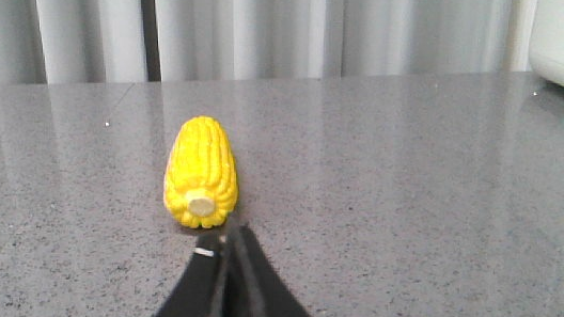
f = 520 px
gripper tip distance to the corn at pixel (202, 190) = 22.6 cm.
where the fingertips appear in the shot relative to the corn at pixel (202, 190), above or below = Below.
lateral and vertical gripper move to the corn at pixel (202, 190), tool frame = Left by 1.5 cm, down by 8.8 cm.
